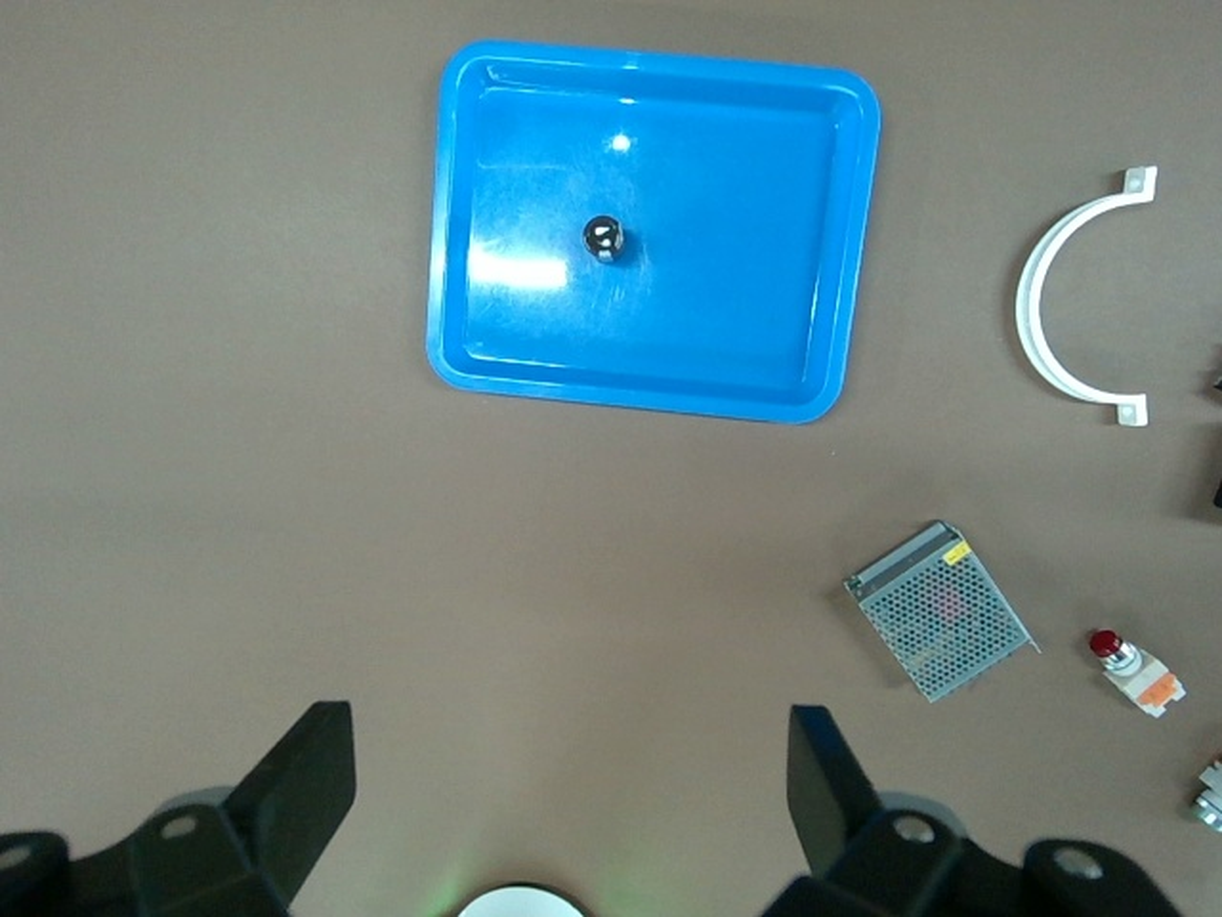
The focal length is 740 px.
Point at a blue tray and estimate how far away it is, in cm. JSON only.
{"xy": [732, 167], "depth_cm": 58.5}
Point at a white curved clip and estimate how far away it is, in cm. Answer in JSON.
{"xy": [1138, 180], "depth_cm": 55.8}
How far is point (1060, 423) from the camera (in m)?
0.609
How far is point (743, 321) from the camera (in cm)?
60.5
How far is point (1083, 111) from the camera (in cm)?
56.6
